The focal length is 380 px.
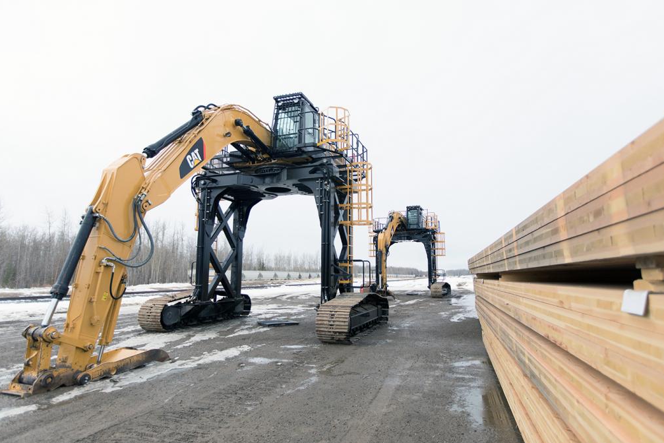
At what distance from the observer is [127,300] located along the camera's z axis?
18.9 m

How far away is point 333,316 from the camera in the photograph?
28.3 ft

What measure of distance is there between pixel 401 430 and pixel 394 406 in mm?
684

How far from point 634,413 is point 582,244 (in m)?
0.74

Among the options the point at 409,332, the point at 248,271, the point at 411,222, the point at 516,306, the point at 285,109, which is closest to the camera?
the point at 516,306

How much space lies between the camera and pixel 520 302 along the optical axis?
340 cm

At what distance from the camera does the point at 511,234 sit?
12.4 ft

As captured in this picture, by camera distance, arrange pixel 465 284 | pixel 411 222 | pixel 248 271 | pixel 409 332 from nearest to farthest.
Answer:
pixel 409 332
pixel 411 222
pixel 465 284
pixel 248 271

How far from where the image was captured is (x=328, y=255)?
10981 millimetres

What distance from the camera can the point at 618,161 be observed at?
56.6 inches

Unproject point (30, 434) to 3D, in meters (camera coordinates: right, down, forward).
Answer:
(-3.05, 2.15, 3.91)

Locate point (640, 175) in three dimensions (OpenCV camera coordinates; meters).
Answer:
(1.07, -0.16, 1.30)

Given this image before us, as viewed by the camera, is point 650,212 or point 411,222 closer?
point 650,212

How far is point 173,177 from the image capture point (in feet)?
24.7

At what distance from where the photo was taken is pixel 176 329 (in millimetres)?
10288

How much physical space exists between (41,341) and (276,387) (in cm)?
315

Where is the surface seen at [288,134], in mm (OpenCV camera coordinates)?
(-1345, -2687, 11771)

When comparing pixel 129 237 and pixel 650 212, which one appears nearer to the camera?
pixel 650 212

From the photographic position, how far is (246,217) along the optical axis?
13.9 m

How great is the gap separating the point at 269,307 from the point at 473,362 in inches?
456

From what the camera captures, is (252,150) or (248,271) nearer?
(252,150)

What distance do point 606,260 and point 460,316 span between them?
12744 mm

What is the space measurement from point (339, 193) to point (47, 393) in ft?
28.9
